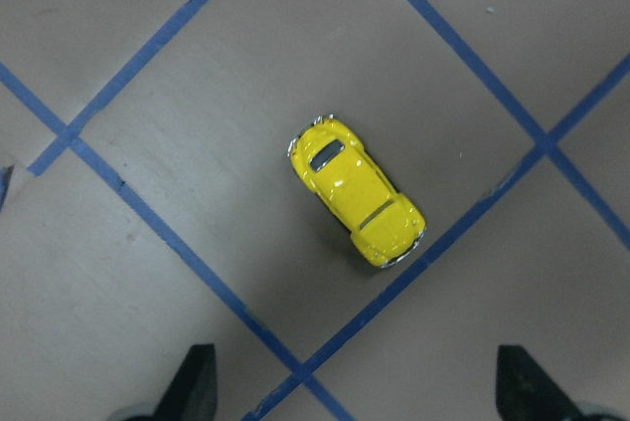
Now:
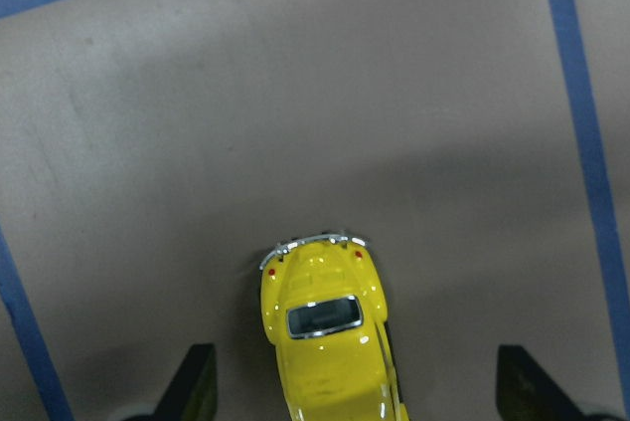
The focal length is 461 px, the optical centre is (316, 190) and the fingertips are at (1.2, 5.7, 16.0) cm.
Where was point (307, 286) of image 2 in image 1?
[311, 147]
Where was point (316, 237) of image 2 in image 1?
[308, 128]
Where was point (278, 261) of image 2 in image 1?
[295, 147]
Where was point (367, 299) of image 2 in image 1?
[343, 137]
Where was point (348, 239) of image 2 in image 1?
[322, 117]
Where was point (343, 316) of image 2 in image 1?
[334, 150]
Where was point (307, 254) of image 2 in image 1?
[305, 134]
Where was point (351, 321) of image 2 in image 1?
[339, 149]
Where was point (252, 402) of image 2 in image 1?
[319, 234]
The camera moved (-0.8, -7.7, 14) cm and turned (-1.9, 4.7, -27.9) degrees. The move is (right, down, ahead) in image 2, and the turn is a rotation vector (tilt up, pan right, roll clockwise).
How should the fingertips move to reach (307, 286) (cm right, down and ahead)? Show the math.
Match in image 1: (311, 147)
Lens distortion: small
Without the rotation = (311, 147) rotated by (1.9, -4.7, 27.9) degrees = (299, 126)
Parallax in y = 126 - 286 = -160 px
Pixels from centre = 126 - 190 = -64 px
Depth = (focal length * move down - pixels from centre * move ahead) / parallax = (461 * (-7.7) - (-64) * 14) / (-160) = (-3549.7 - (-896)) / (-160) = -2653.7 / (-160) = 16.6 cm
Right of the camera = (x - centre x) * depth / focal length = (307 - 316) * 16.6 / 461 = -0.3 cm
Down from the camera = (y - centre y) * depth / focal length = (286 - 190) * 16.6 / 461 = 3.5 cm
From the fingertips = (right, down, depth) - fingertips = (-0.3, 3.5, 16.6) - (1.2, 5.7, 16.0) = (-1.5, -2.2, 0.6) cm
Would closing now pinch that exact spot? no
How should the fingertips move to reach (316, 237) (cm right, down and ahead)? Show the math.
Match in image 1: (308, 128)
Lens distortion: small
Without the rotation = (308, 128) rotated by (1.9, -4.7, 27.9) degrees = (305, 107)
Parallax in y = 107 - 237 = -130 px
Pixels from centre = 107 - 190 = -83 px
Depth = (focal length * move down - pixels from centre * move ahead) / parallax = (461 * (-7.7) - (-83) * 14) / (-130) = (-3549.7 - (-1162)) / (-130) = -2387.7 / (-130) = 18.4 cm
Right of the camera = (x - centre x) * depth / focal length = (316 - 316) * 18.4 / 461 = 0.0 cm
Down from the camera = (y - centre y) * depth / focal length = (237 - 190) * 18.4 / 461 = 1.9 cm
From the fingertips = (right, down, depth) - fingertips = (0.0, 1.9, 18.4) - (1.2, 5.7, 16.0) = (-1.2, -3.8, 2.4) cm
Would closing now pinch that exact spot? no
